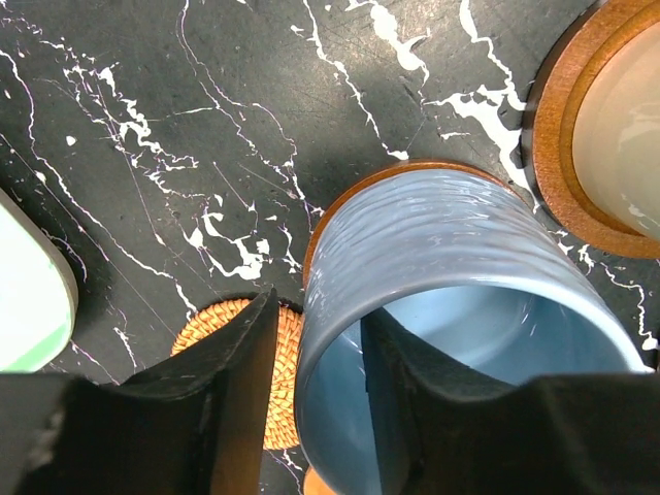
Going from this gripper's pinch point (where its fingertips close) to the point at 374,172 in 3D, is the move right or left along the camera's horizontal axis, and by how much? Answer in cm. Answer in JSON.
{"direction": "right", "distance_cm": 2.5}

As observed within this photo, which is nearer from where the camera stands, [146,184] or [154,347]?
[146,184]

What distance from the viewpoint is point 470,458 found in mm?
47

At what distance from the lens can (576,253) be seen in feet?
0.59

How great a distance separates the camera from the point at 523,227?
0.11 meters

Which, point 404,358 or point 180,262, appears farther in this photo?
point 180,262

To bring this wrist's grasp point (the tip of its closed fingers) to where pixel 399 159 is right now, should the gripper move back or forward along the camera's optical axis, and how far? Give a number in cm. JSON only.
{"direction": "forward", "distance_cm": 2.6}

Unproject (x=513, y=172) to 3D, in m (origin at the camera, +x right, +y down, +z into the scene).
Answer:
(0.082, -0.033, 0.172)

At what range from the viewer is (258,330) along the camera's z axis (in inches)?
4.19

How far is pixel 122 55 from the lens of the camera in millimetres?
173

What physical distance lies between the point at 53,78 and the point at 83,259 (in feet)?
0.29

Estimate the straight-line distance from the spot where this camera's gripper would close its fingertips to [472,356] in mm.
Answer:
65

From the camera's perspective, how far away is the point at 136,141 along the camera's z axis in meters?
0.19

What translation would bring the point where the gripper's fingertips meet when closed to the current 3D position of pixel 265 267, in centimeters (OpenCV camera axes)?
(-2.6, -1.0, 5.3)

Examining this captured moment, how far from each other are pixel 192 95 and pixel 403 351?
14.6 cm

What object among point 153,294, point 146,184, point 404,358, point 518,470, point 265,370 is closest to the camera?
point 518,470

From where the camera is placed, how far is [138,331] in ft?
0.74

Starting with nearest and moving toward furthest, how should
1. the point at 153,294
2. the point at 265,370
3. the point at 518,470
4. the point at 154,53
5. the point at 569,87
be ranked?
the point at 518,470
the point at 265,370
the point at 569,87
the point at 154,53
the point at 153,294

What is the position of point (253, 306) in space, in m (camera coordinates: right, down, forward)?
(-0.021, 0.017, 0.124)

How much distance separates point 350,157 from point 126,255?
0.13 meters

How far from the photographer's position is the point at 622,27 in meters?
0.14

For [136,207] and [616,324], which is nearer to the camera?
[616,324]

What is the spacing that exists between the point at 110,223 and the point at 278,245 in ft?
0.28

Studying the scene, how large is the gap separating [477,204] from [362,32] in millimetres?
88

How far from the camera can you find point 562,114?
0.15 m

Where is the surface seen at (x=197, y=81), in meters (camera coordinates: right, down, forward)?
(-0.054, -0.073, 0.174)
